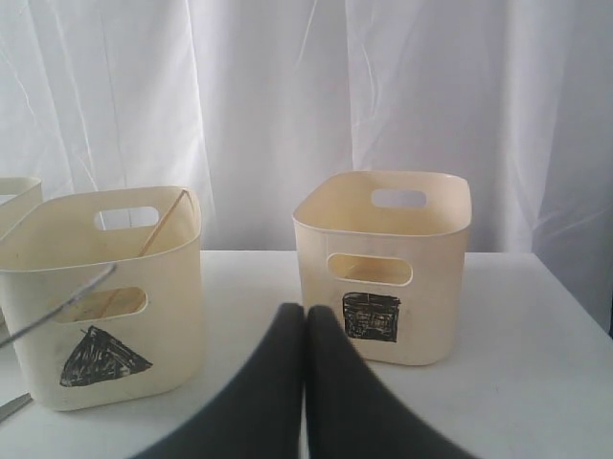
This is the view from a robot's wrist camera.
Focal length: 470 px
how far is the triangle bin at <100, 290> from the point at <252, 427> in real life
36.1 cm
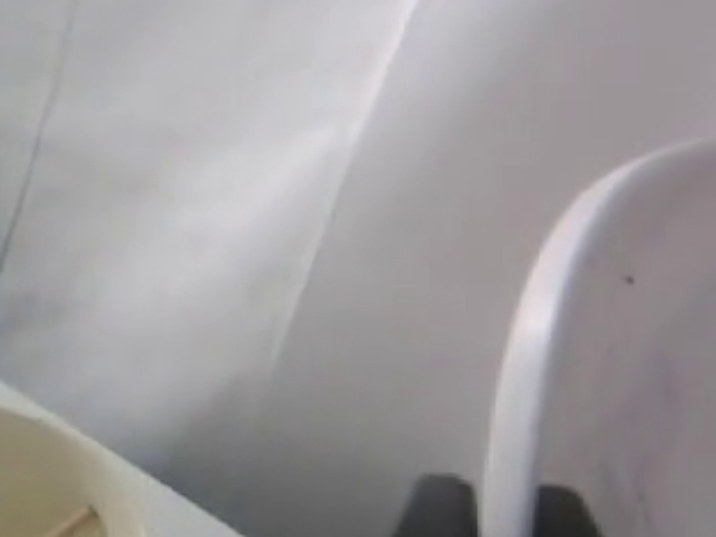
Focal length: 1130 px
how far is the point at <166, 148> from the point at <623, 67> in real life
24.2 cm
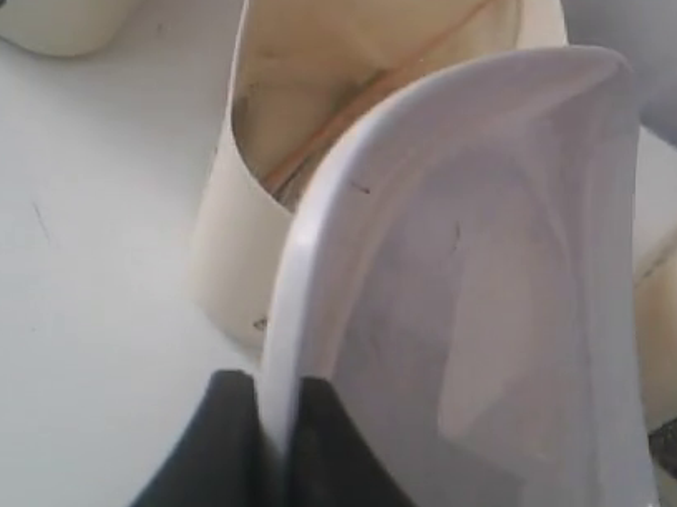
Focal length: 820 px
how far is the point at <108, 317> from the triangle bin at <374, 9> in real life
26.4 cm
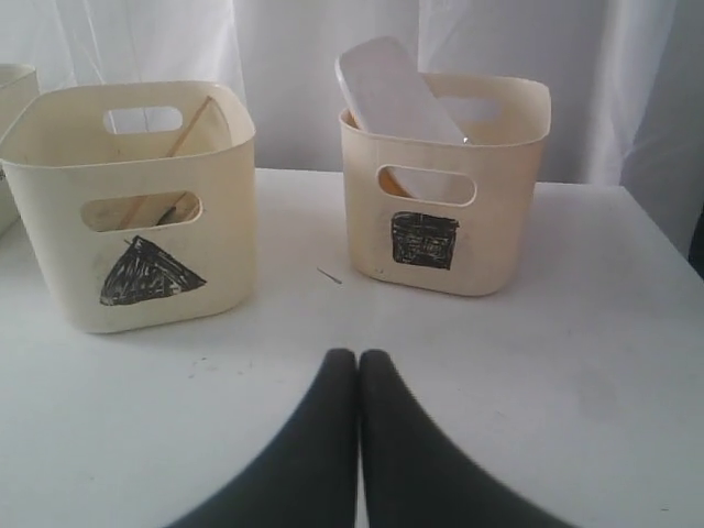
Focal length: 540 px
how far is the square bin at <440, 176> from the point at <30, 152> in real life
35.2 cm
